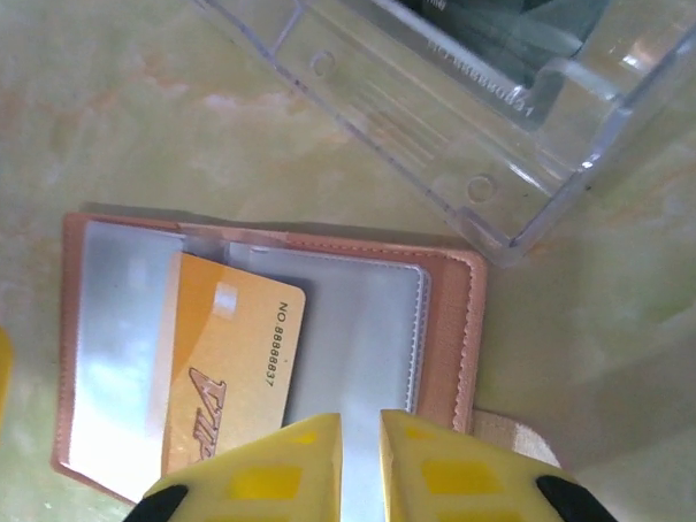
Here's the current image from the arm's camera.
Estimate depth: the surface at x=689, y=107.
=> ~99 millimeters
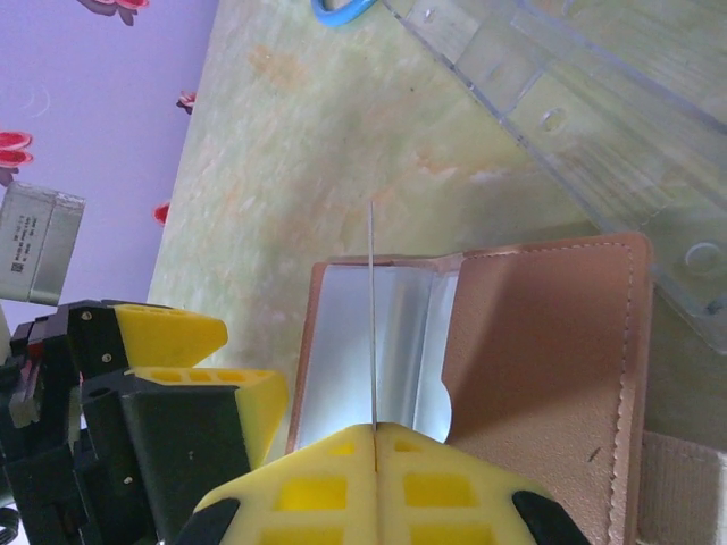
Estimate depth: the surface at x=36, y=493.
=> ~142 millimeters
